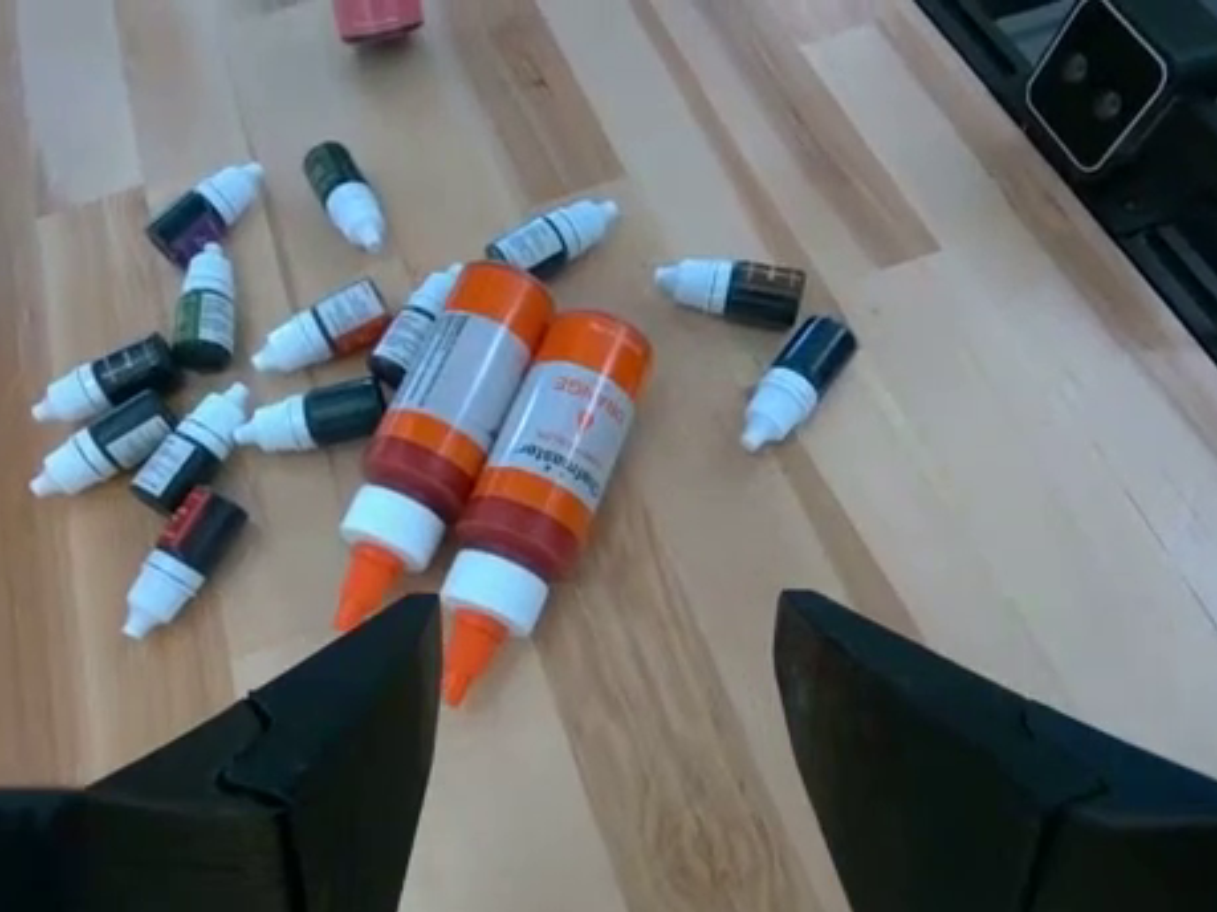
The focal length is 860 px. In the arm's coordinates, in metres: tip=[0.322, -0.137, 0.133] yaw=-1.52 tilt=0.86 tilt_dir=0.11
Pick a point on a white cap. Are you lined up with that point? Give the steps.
White cap: at (391, 520)
Going straight down, the gripper lands at: (611, 807)
Offset right in the image ≈ -0.059 m
Offset up in the image ≈ 0.070 m
Image right, in the arm's axes = (cos(yaw), sin(yaw)) = (cos(-1.52), sin(-1.52)) = (0.051, -0.999)
Image up, in the arm's axes = (-sin(yaw), cos(yaw)) = (0.999, 0.051)
Move = offset right × image right + offset up × image up = -0.059 × (0.051, -0.999) + 0.070 × (0.999, 0.051) = (0.067, 0.063) m
New position = tip + move = (0.322, -0.137) + (0.067, 0.063) = (0.389, -0.074) m
Distance to move = √(0.067² + 0.063²) = 0.092 m
Lined up (within 0.02 m)? 0.092 ≥ 0.02, so no
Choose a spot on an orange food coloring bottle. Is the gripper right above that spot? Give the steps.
Orange food coloring bottle: at (544, 478)
Going straight down, the gripper lands at: (611, 807)
Offset right in the image ≈ -0.015 m
Offset up in the image ≈ 0.079 m
Image right, in the arm's axes = (cos(yaw), sin(yaw)) = (cos(-1.52), sin(-1.52)) = (0.051, -0.999)
Image up, in the arm's axes = (-sin(yaw), cos(yaw)) = (0.999, 0.051)
Move = offset right × image right + offset up × image up = -0.015 × (0.051, -0.999) + 0.079 × (0.999, 0.051) = (0.078, 0.019) m
New position = tip + move = (0.322, -0.137) + (0.078, 0.019) = (0.400, -0.118) m
Distance to move = √(0.078² + 0.019²) = 0.080 m
Lined up (within 0.02 m)? 0.080 ≥ 0.02, so no
